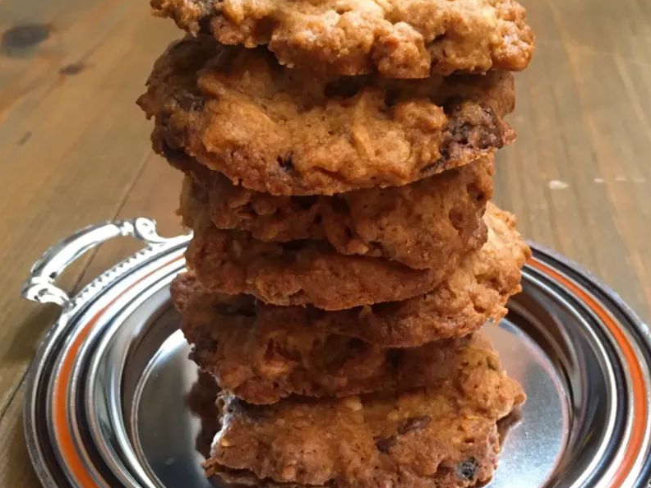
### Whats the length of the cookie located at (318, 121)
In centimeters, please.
8.0

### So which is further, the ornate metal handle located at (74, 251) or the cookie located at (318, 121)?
ornate metal handle

